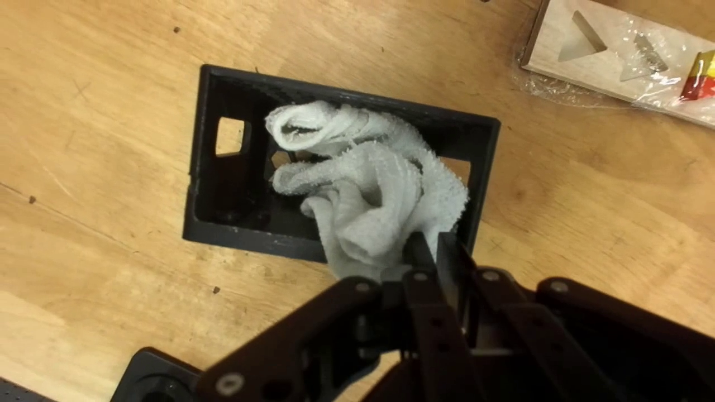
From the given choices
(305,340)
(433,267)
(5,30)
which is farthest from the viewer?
(5,30)

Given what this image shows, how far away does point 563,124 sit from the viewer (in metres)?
0.32

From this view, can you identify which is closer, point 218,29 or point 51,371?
point 218,29

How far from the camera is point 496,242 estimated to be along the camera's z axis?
13.06 inches

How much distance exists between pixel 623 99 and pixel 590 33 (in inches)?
2.21

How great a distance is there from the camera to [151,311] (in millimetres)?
330

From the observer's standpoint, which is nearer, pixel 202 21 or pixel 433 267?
pixel 433 267

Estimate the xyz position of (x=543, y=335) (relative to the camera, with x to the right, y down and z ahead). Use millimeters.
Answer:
(42, 30, 93)

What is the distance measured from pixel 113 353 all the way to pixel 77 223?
11.0 cm

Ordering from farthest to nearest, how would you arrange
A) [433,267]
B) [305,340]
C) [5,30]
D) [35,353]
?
[35,353] → [5,30] → [433,267] → [305,340]

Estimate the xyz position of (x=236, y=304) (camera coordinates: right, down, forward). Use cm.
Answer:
(-10.0, 8.2, 33.2)

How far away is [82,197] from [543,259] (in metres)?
0.37

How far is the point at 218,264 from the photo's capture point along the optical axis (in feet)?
1.07

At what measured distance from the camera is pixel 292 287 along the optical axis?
33.1 centimetres

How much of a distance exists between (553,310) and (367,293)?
5.2cm

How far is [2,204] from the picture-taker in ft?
1.02

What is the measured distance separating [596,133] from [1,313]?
0.49 m

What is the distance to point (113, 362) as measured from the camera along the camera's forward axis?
0.34 meters

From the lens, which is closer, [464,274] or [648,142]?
[464,274]

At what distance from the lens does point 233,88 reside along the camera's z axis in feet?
0.66

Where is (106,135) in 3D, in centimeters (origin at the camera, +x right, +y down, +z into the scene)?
(-18.8, -5.0, 30.6)

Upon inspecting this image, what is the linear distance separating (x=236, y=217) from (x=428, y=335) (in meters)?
0.14

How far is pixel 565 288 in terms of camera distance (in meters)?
0.12
